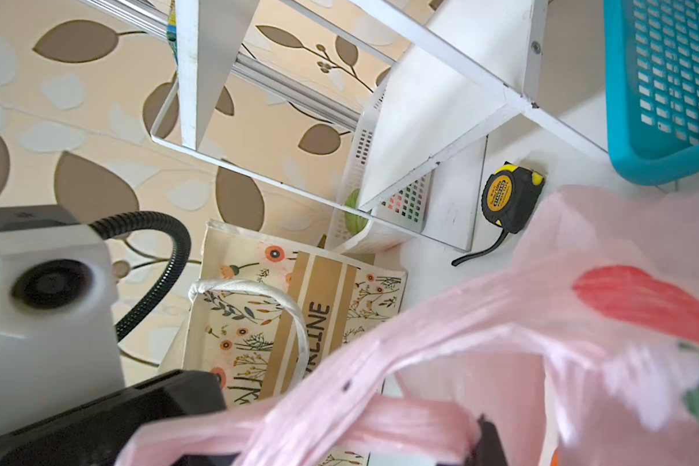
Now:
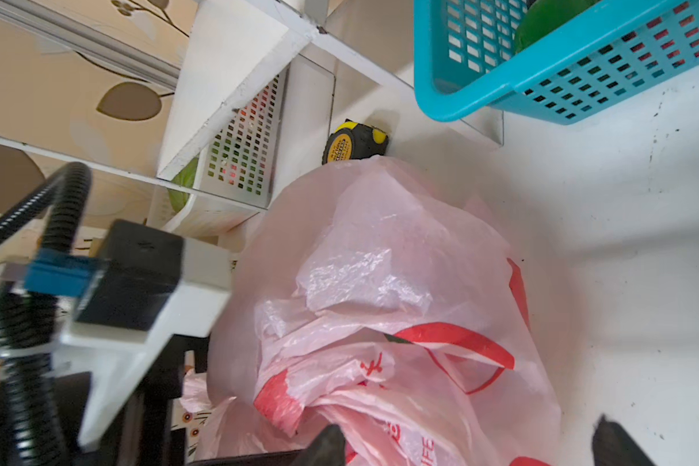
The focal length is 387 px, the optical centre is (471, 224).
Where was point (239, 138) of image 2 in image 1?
hidden
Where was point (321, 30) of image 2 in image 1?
[534, 105]
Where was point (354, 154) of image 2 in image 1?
[513, 194]
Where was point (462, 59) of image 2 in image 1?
[653, 121]
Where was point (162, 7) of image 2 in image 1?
[351, 65]
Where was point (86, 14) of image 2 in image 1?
[299, 73]
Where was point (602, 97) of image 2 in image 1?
out of view
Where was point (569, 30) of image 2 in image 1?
out of view
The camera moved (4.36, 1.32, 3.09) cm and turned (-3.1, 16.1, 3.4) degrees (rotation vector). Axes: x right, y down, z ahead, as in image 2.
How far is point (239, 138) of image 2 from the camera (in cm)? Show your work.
In image 1: hidden, so can't triangulate
Estimated depth: about 56.6 cm
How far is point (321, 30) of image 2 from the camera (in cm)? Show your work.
In image 1: (534, 105)
Lens distortion: small, but non-square pixels can throw off triangulation
Estimated depth: about 19.2 cm
